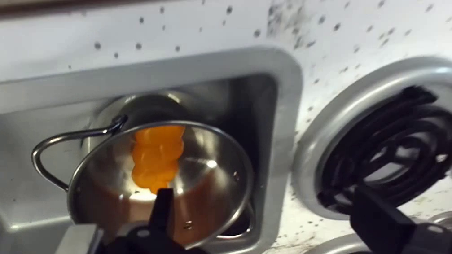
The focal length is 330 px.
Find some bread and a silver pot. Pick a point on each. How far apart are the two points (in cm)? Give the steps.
Bread: pixel (158, 157), depth ≈ 23.3 cm
Silver pot: pixel (226, 198), depth ≈ 25.7 cm
Gap across the image ≈ 5.9 cm
Depth gap = 25.7 - 23.3 = 2.4 cm
Straight-line distance = sqrt(gap across the image^2 + depth gap^2) = sqrt(5.9^2 + 2.4^2) = 6.4 cm
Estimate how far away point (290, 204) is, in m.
0.260
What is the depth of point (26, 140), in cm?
23.9
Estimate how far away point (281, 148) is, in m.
0.214
